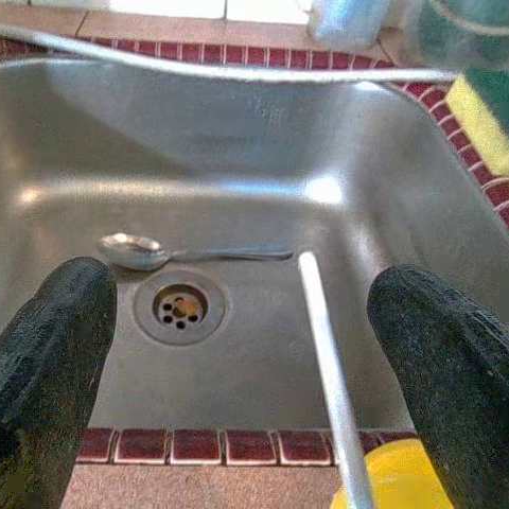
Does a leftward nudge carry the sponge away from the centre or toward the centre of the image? Toward the centre
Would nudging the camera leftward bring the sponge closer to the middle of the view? No
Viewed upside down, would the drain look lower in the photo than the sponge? No
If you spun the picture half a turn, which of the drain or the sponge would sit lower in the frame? The sponge
